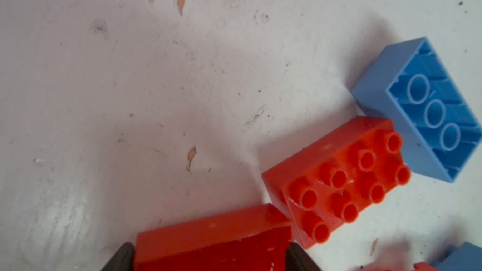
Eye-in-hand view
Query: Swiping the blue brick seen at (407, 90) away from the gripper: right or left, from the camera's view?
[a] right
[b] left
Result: [a] right
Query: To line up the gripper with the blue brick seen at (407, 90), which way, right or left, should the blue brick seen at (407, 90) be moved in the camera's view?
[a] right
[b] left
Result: [b] left
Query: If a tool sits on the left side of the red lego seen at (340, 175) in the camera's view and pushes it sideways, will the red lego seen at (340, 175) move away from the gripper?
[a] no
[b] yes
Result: [b] yes
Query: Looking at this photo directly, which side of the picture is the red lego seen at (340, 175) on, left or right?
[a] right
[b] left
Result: [a] right
